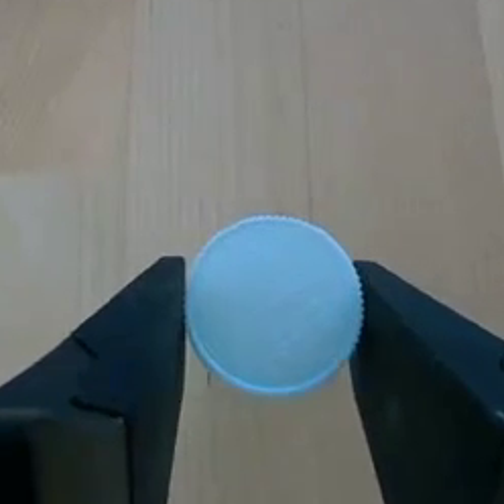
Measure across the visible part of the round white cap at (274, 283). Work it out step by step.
Real size ≈ 2.6 cm
Edge pixels: (274, 216), (274, 395)
Size in pixels = 395 − 216 = 179 px
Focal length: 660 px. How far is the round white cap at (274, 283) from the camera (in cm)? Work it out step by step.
Depth = focal length × real size ÷ size in pixels = 660 × 2.6 ÷ 179 = 9.6 cm
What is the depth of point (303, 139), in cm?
16.9
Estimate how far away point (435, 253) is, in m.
0.156
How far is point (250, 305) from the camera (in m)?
0.096
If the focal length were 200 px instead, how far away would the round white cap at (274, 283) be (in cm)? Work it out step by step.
Depth = focal length × real size ÷ size in pixels = 200 × 2.6 ÷ 179 = 2.9 cm
